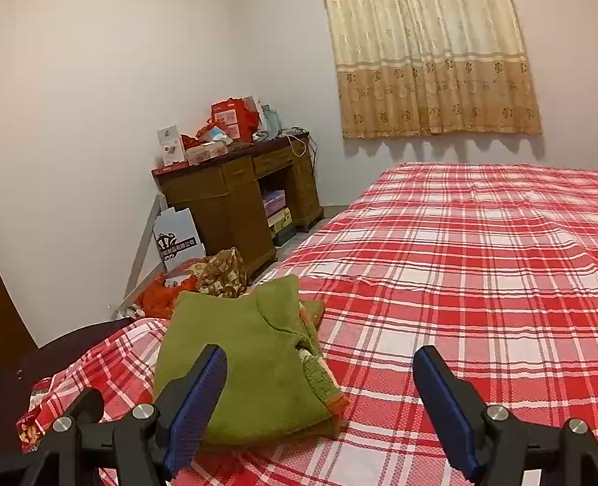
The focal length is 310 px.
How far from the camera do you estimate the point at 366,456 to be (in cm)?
20.6

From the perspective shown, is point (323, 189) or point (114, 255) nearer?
point (114, 255)

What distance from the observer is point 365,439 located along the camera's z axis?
0.222 meters

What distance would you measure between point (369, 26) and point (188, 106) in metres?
1.433

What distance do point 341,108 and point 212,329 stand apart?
2.188 m

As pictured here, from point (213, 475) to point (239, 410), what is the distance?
7.1cm

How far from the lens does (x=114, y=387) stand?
29.9 centimetres

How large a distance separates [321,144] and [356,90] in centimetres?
53.8

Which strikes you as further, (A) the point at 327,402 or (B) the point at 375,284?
(B) the point at 375,284

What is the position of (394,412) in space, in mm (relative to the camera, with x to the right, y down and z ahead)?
(86, 152, 238)

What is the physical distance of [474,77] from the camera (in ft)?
5.334

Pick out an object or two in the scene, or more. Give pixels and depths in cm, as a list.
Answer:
- brown wooden desk (240,203): 170.2 cm

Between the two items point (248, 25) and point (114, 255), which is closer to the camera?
point (114, 255)

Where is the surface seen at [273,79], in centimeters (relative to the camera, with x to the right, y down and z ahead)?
(-23.2, -139.7, 235.4)

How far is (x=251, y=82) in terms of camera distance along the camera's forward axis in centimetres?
245.2

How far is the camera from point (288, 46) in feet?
7.156

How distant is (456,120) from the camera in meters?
1.797

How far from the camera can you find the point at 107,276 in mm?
1453
